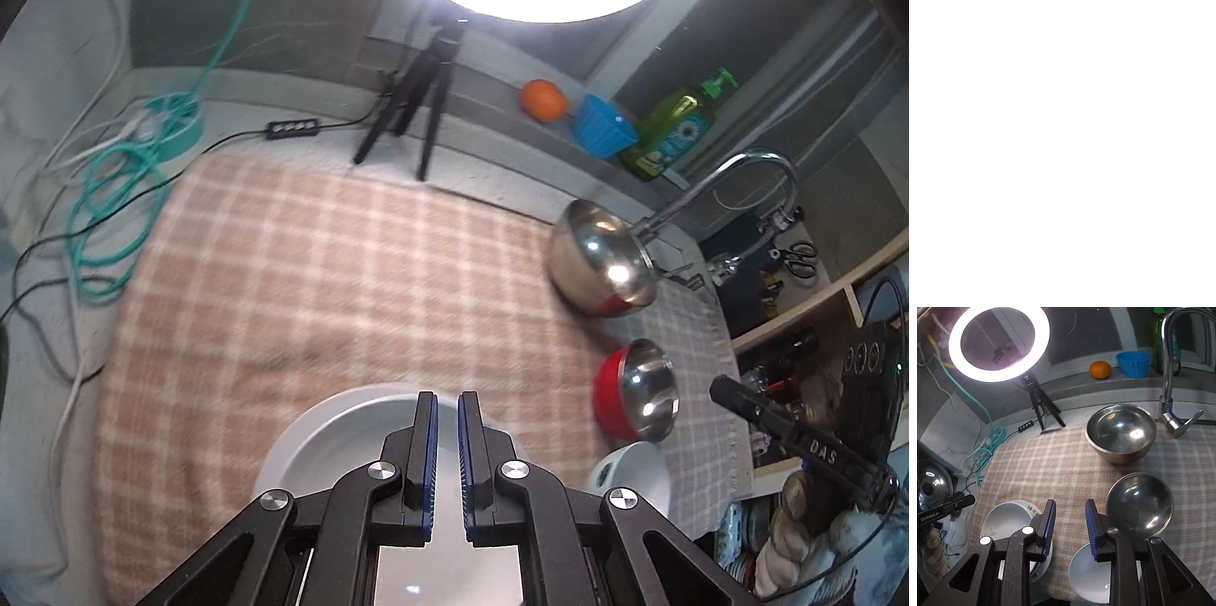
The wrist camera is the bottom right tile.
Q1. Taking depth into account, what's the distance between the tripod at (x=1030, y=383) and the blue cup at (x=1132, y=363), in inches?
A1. approx. 11.9 in

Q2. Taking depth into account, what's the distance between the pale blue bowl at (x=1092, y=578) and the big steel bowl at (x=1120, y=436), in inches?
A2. approx. 11.5 in

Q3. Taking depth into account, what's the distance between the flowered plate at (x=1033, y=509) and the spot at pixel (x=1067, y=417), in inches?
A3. approx. 13.4 in

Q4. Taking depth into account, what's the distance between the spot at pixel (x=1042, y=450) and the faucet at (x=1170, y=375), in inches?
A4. approx. 15.1 in

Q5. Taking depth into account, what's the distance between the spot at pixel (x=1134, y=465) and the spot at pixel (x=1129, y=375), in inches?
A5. approx. 11.8 in

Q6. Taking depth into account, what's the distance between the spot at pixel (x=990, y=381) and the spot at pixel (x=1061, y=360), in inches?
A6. approx. 11.9 in

